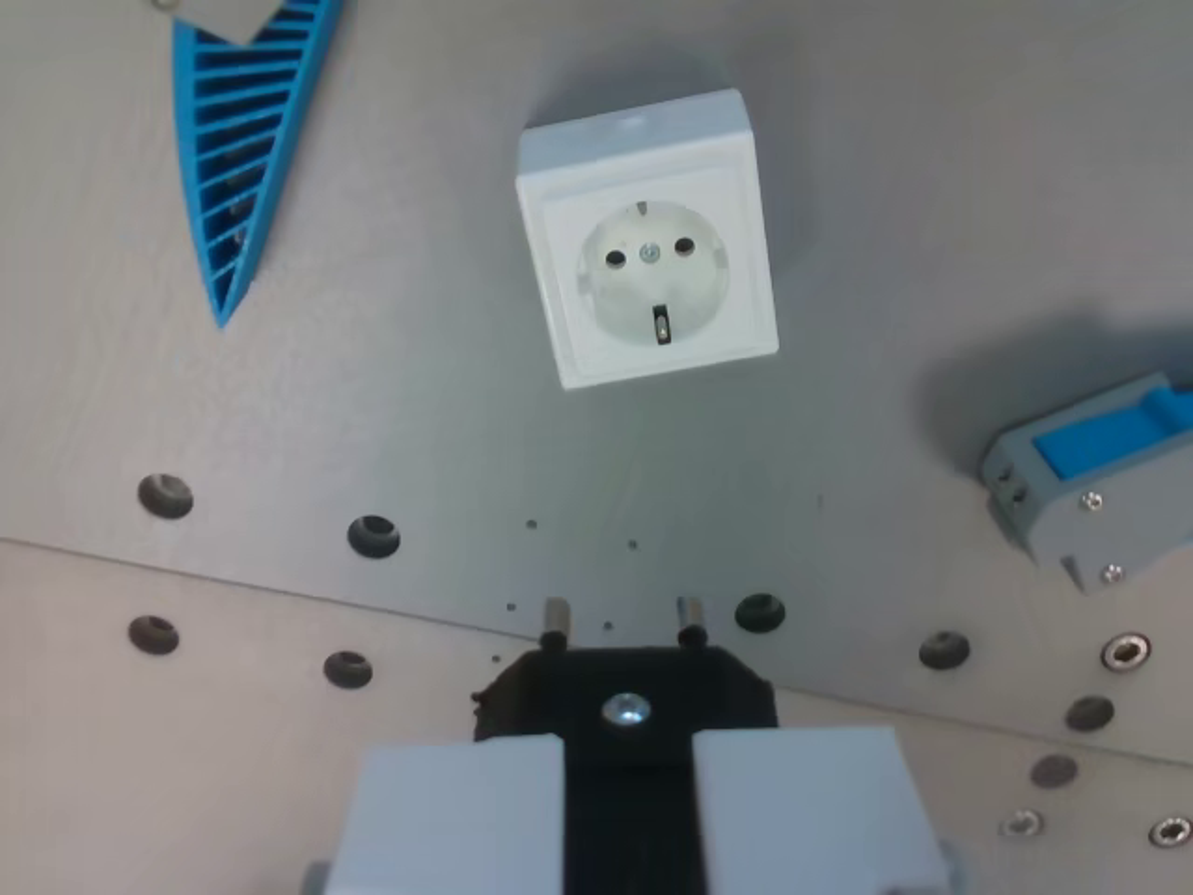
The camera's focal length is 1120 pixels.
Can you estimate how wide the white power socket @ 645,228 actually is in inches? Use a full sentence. The width across the white power socket @ 645,228 works out to 2.3 inches.
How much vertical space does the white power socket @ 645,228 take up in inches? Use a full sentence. In this pose, the height of the white power socket @ 645,228 is 1.9 inches.
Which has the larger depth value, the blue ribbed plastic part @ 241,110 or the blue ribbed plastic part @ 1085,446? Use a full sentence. Of the blue ribbed plastic part @ 241,110 and the blue ribbed plastic part @ 1085,446, the one farther from the camera is the blue ribbed plastic part @ 1085,446.
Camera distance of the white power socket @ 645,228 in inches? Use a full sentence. The white power socket @ 645,228 lies at roughly 12.0 inches from the camera.
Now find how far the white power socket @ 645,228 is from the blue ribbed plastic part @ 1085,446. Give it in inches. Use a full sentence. Measured point to point, the blue ribbed plastic part @ 1085,446 and the white power socket @ 645,228 are 6.1 inches apart.
